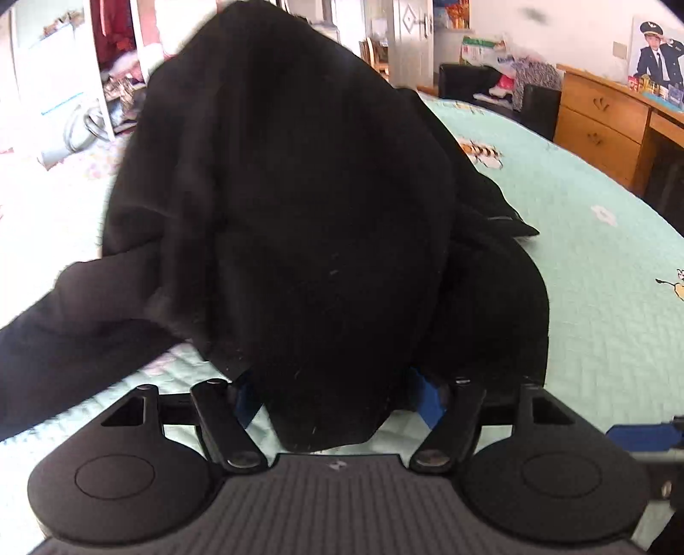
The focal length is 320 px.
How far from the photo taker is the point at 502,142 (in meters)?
0.511

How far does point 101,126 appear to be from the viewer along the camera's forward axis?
154.4cm

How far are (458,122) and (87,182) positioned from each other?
0.915 meters

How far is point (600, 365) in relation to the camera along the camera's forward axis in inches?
6.59

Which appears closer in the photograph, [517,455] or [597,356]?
[517,455]

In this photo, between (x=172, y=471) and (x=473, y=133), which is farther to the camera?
(x=473, y=133)

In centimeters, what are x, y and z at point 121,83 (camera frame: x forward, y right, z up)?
(145.3, -147.6, 141.2)

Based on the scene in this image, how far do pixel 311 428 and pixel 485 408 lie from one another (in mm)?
78

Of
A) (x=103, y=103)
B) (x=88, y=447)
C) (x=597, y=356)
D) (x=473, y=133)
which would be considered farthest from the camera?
(x=103, y=103)

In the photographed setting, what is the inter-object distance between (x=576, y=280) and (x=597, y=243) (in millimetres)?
100

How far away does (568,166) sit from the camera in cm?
44.2

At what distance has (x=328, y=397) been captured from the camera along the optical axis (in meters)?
0.131

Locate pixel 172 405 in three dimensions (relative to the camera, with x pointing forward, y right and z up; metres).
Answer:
(0.082, -0.049, -0.036)

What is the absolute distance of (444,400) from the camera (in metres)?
0.088

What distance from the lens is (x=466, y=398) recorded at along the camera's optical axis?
82mm

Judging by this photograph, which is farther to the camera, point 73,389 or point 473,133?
point 473,133

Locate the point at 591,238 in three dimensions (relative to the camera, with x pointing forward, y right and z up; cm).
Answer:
(28.1, 30.2, 5.9)

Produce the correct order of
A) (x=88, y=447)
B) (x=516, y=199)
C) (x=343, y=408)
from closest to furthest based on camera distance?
(x=88, y=447) → (x=343, y=408) → (x=516, y=199)

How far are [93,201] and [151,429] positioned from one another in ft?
2.086

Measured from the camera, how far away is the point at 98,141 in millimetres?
1596

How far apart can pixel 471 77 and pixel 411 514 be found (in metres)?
1.831

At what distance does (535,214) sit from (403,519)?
38.1 centimetres

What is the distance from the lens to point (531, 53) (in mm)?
1165
